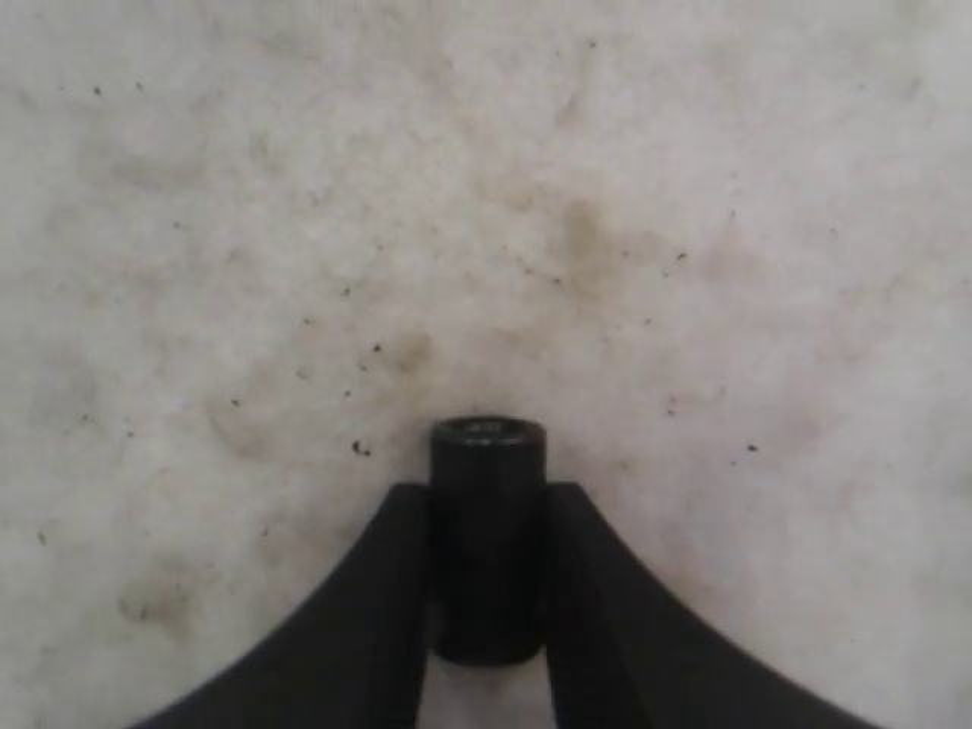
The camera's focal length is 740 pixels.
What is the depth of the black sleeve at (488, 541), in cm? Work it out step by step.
Physical size ≈ 3.5 cm
Endpoints: (488, 416), (488, 665)
Size in the image = 665 − 416 = 249 px
Distance = focal length × physical size / size in the image = 740 × 3.5 / 249 = 10.4 cm
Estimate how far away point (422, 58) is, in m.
0.114
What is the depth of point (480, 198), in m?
0.116
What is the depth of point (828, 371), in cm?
12.0
